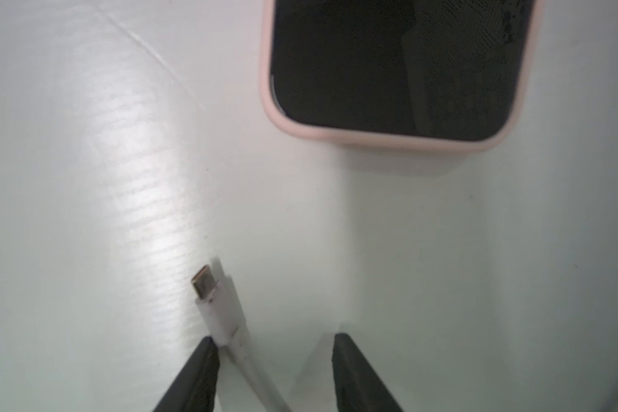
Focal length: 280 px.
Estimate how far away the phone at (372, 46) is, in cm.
8.4
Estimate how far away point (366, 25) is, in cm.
8.1
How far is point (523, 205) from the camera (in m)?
0.10
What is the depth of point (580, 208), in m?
0.10
